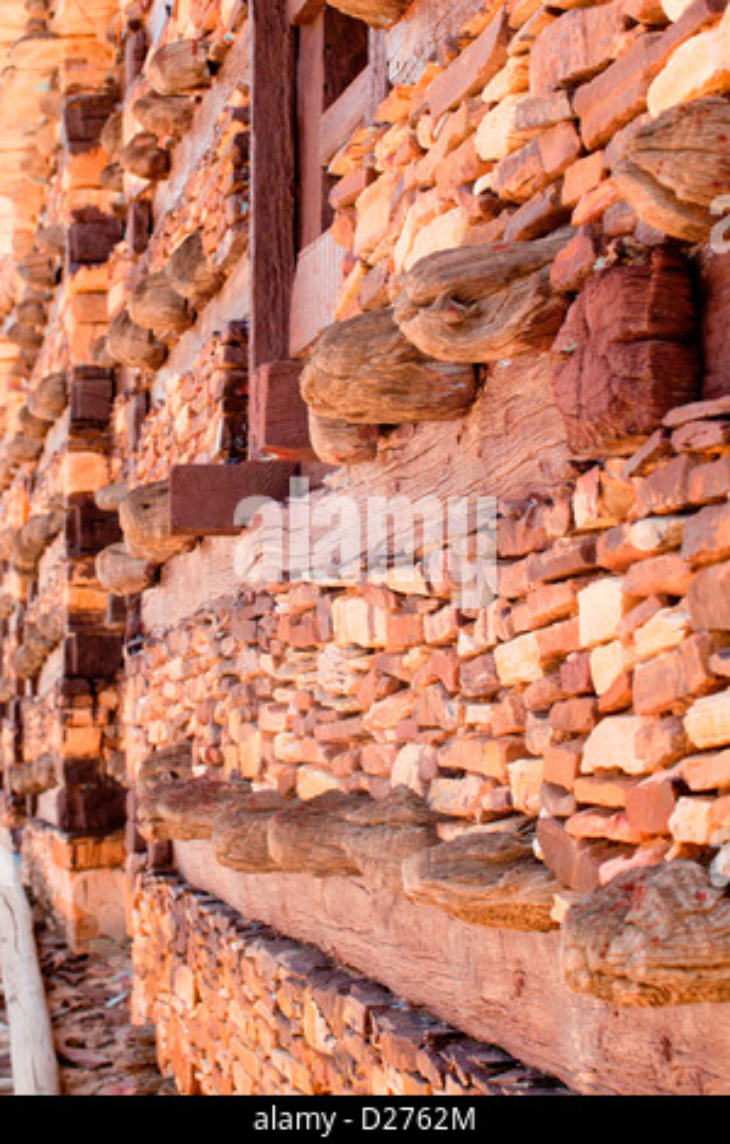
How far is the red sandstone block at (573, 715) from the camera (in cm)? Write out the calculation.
Opposite edges: (548, 718), (597, 718)
Real span ≈ 8.4 cm
Apparent span = 597 - 548 = 49 px
Focal length ≈ 1370 px
Distance from the camera = focal length × real span / apparent span = 1370 × 8.4 / 49 = 234.9 cm
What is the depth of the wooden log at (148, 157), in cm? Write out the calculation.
Opposite edges: (120, 157), (170, 157)
Real span ≈ 24.4 cm
Apparent span = 170 - 120 = 50 px
Distance from the camera = focal length × real span / apparent span = 1370 × 24.4 / 50 = 668.6 cm
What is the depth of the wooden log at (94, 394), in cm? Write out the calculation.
Opposite edges: (91, 367), (91, 428)
Real span ≈ 38.6 cm
Apparent span = 428 - 367 = 61 px
Distance from the camera = focal length × real span / apparent span = 1370 × 38.6 / 61 = 866.9 cm
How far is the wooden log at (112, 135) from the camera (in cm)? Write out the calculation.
Opposite edges: (112, 113), (110, 156)
Real span ≈ 26.1 cm
Apparent span = √((112 - 110)² + (156 - 113)²) = 43 px
Distance from the camera = focal length × real span / apparent span = 1370 × 26.1 / 43 = 831.6 cm
